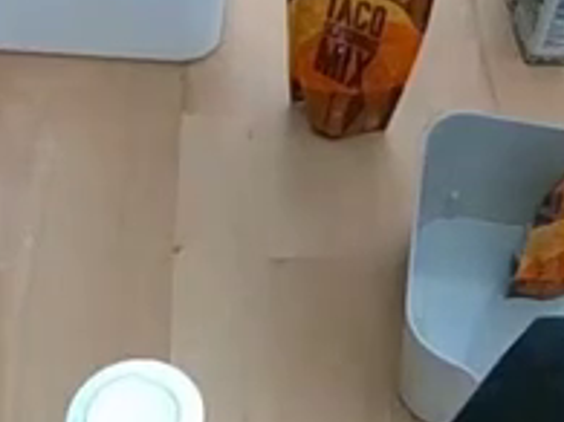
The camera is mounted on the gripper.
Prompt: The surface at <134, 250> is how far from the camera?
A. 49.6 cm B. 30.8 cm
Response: A

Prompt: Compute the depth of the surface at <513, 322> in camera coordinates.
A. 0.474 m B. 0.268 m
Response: A

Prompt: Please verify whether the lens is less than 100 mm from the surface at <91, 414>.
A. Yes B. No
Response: B

